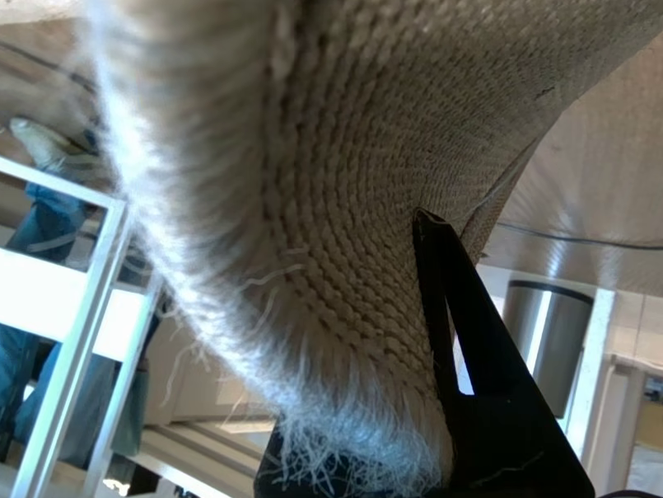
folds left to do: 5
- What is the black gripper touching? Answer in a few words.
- a beige woven fabric with fuzzy edges
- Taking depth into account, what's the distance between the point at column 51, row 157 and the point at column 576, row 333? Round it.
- 5 feet.
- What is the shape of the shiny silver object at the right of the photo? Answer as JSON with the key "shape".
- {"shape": "cylinder"}
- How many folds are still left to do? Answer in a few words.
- 5 folds
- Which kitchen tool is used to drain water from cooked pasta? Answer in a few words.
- a colander
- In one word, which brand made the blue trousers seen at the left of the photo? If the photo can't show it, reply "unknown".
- unknown
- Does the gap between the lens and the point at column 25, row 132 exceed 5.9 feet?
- No.
